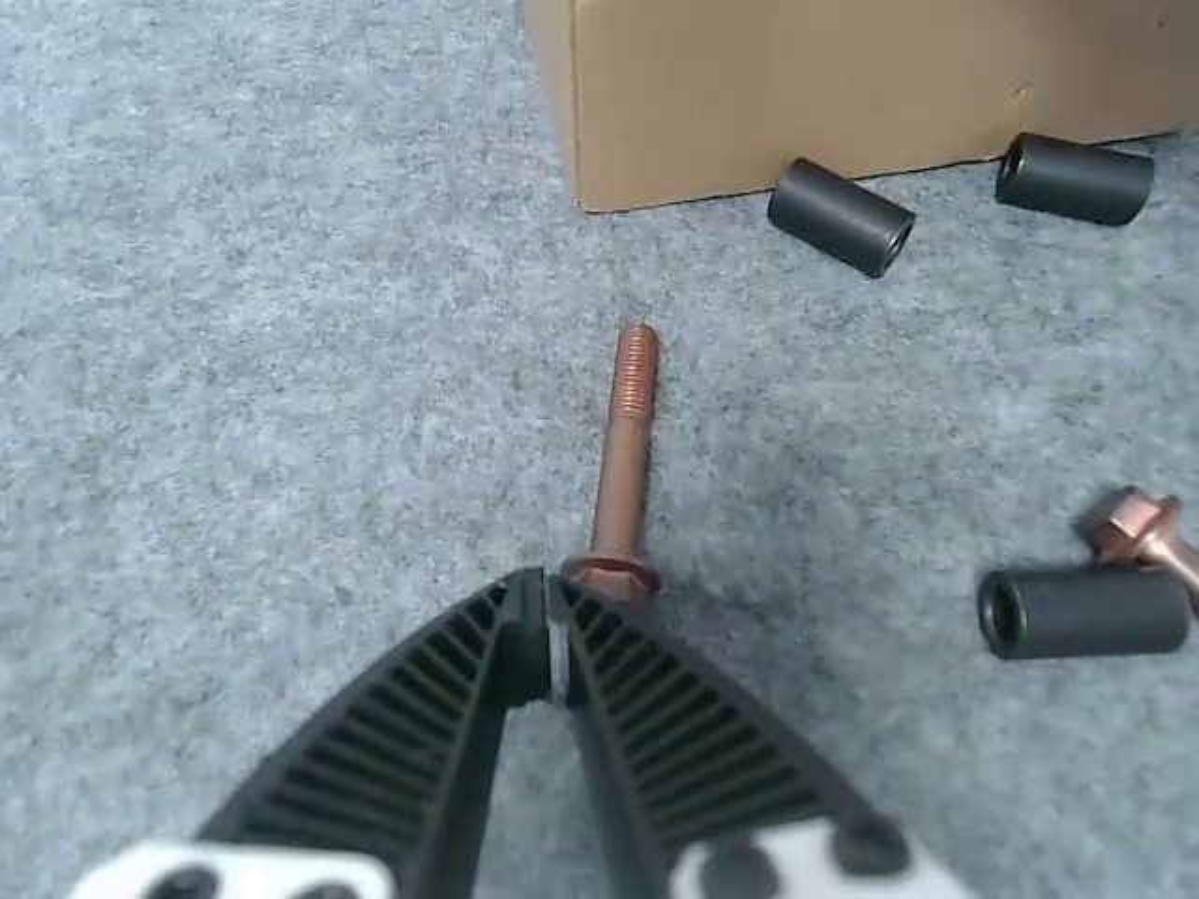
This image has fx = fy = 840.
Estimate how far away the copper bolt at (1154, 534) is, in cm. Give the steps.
Physical size ≈ 1.5 cm
Endpoints: (1142, 562), (1171, 497)
Size in pixels = sqrt((1171 - 1142)^2 + (562 - 497)^2) = 71 px
Distance from the camera = focal length * physical size / size in pixels = 840 * 1.5 / 71 = 17.7 cm
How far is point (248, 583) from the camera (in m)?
0.18
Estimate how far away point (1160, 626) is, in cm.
16.5
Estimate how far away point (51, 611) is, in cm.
17.9
